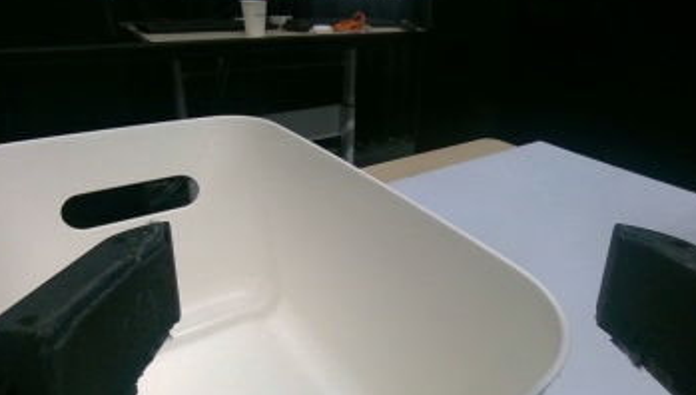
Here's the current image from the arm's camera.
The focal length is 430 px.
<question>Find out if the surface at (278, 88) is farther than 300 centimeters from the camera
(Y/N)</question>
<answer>N</answer>
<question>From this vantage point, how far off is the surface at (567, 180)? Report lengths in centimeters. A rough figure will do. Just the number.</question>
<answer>62</answer>
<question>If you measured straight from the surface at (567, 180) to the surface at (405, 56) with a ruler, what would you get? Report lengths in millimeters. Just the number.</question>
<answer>1853</answer>
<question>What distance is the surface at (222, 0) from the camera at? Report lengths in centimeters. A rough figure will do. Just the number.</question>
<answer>171</answer>
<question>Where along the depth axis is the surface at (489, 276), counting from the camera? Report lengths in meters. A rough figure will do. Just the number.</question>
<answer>0.16</answer>
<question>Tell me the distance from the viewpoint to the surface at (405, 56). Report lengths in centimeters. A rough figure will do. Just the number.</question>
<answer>233</answer>
